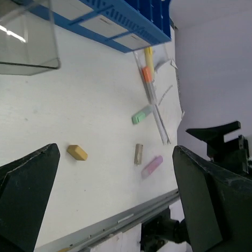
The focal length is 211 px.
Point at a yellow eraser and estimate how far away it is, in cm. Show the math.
Position in the image: (77, 152)
Edges: (68, 145), (85, 160)
Apparent size = sqrt((85 - 68)**2 + (160 - 145)**2) = 23 px
Actual size ~ 3.9 cm
Distance from the camera = focal length * actual size / apparent size = 211 * 3.9 / 23 = 35.8 cm
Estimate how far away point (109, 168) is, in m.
0.47
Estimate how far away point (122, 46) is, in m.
0.49
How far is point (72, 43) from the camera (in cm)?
39.0
